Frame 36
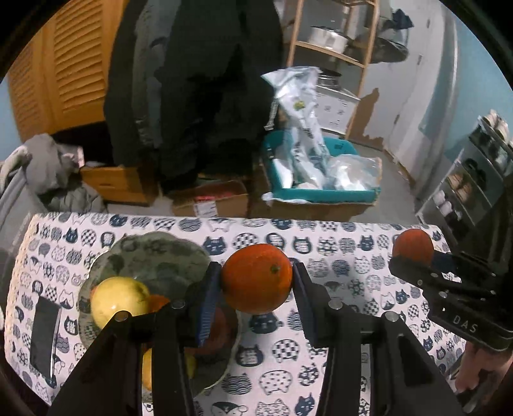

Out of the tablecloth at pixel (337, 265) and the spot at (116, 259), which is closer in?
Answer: the spot at (116, 259)
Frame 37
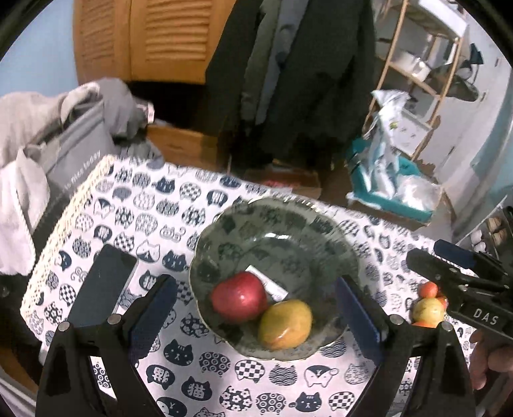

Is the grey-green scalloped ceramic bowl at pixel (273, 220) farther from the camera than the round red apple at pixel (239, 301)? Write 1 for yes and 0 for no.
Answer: 1
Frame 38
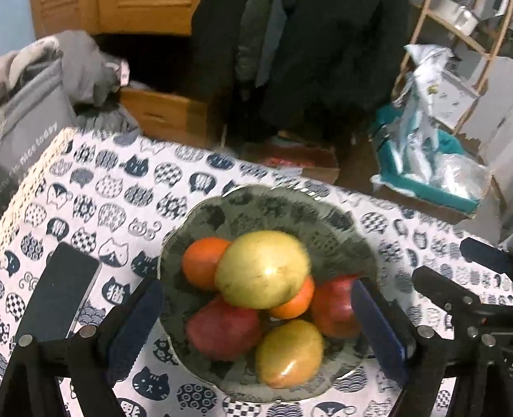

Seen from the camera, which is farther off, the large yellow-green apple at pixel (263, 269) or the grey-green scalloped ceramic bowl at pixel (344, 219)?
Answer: the grey-green scalloped ceramic bowl
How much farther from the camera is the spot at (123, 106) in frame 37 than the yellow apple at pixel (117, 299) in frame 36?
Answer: 35.4 cm
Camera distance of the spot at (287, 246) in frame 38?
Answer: about 20.3 cm
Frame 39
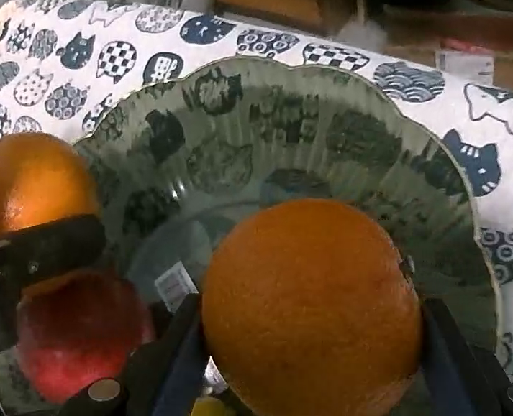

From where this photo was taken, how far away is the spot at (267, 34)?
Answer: about 27.4 cm
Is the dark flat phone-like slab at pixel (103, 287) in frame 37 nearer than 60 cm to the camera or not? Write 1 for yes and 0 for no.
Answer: 1
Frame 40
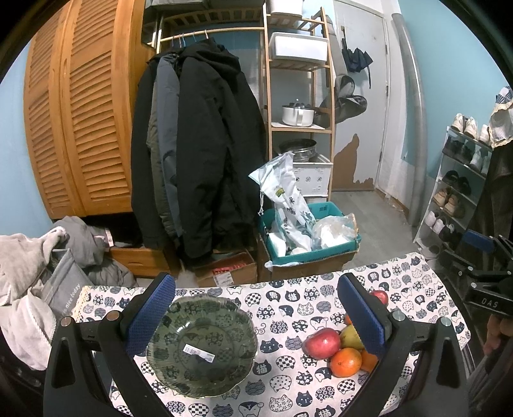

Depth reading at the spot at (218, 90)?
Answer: about 53.2 cm
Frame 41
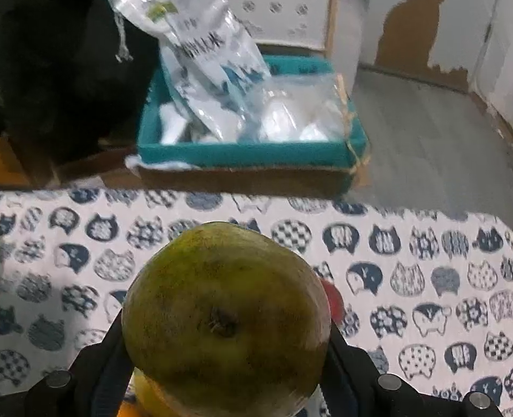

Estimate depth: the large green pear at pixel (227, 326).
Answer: about 7.4 cm
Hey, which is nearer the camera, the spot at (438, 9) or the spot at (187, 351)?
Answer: the spot at (187, 351)
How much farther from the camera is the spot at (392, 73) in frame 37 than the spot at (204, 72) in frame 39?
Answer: 40.4 cm
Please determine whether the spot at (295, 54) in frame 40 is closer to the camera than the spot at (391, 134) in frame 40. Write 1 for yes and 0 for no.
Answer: 1
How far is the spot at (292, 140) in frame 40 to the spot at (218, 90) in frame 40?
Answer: about 56.8 cm
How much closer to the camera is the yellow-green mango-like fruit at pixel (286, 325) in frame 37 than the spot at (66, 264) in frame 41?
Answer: 9.1 cm
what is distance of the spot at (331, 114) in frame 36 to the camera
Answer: about 62.1 cm
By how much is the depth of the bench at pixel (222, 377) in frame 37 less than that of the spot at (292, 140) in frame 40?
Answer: 80.4 cm
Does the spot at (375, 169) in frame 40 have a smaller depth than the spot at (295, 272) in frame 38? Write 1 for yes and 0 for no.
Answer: 0
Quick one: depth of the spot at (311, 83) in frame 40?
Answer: about 88.9 cm
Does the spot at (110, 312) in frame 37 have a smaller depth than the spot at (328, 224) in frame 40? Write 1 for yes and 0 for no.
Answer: 1
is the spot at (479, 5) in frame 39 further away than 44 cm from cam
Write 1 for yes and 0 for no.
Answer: 1
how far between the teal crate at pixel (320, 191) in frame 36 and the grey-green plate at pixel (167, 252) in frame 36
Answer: about 37.6 cm
